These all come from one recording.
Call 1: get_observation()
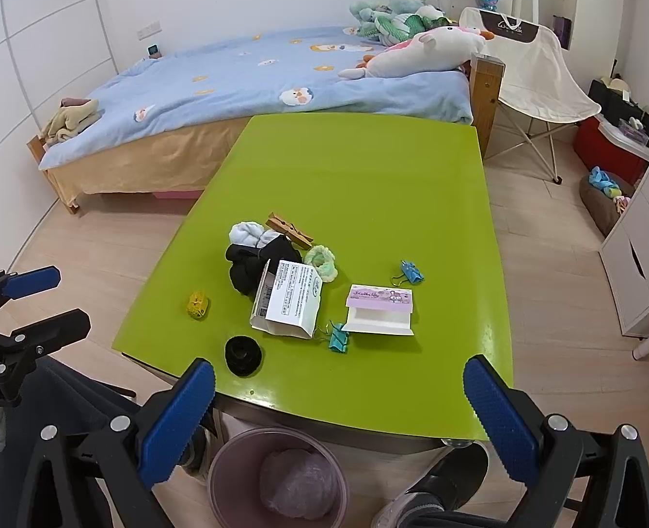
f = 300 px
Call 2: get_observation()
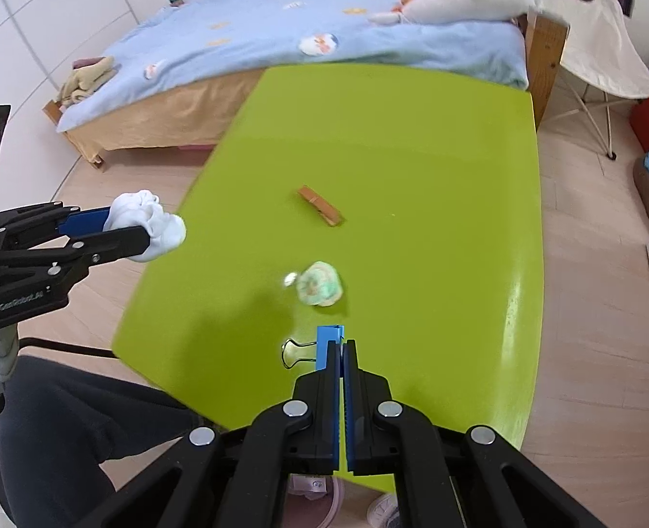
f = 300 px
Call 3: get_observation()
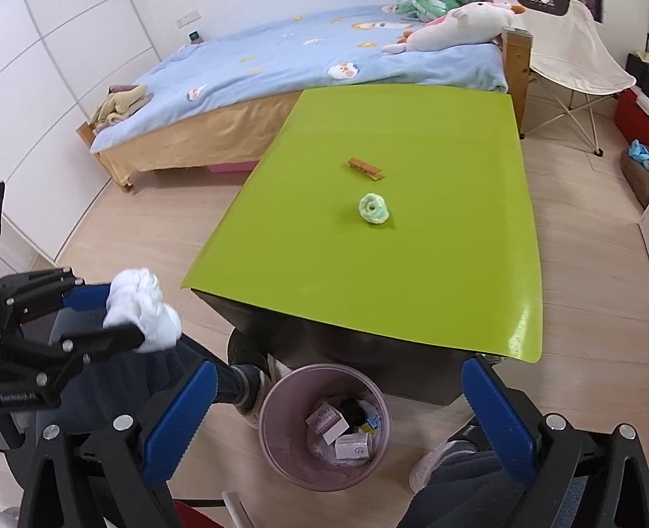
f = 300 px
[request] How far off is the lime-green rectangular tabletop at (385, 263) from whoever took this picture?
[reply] About 333 mm
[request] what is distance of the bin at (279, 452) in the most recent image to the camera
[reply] About 424 mm
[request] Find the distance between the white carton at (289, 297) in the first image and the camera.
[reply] About 272 mm
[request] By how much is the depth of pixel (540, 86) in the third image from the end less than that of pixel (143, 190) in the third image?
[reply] 538 mm
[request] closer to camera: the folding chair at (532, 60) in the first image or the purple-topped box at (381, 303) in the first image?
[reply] The purple-topped box
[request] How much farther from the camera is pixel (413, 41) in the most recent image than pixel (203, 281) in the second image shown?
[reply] 280 mm
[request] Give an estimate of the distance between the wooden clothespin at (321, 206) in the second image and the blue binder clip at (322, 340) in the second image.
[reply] About 204 mm
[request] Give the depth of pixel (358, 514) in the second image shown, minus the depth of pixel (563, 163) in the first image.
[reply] -634 mm
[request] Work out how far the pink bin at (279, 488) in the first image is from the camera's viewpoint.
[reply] About 461 mm
